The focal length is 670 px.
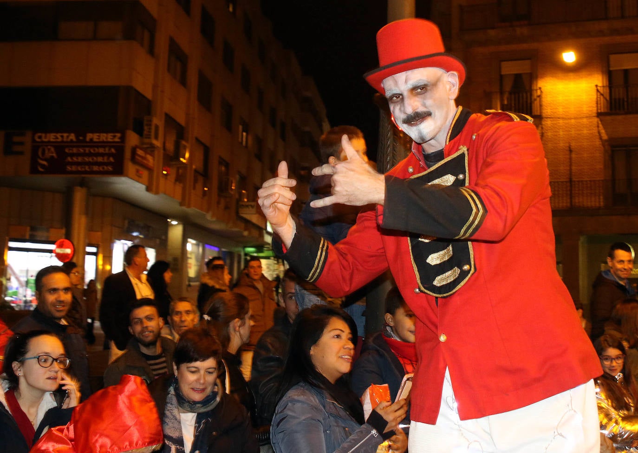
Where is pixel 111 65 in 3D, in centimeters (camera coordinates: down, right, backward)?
(-488, -629, -2039)

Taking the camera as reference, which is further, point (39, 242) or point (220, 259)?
point (39, 242)

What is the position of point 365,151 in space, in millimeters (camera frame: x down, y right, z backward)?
(-602, 368, -5355)

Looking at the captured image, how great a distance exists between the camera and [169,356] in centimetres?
634

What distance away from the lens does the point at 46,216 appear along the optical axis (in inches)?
846

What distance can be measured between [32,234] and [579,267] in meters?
17.2

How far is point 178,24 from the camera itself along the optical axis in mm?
24422

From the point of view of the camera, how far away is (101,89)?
66.0 ft

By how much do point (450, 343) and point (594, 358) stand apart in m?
0.44

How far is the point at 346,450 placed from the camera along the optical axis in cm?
347

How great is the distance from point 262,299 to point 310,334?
4.53 meters

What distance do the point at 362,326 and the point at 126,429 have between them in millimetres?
3486

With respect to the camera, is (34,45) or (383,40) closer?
(383,40)

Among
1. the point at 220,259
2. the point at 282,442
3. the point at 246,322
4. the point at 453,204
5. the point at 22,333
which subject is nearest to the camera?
the point at 453,204

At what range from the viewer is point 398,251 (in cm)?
247

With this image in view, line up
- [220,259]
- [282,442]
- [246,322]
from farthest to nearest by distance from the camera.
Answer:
[220,259], [246,322], [282,442]

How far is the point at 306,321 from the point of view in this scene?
172 inches

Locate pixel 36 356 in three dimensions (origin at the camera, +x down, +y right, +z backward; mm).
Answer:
(860, -1866, -4438)

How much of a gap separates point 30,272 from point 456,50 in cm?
1537

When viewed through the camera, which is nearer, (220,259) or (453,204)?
(453,204)

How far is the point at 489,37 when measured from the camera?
72.0ft

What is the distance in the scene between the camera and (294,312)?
6047mm

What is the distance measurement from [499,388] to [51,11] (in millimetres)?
21847
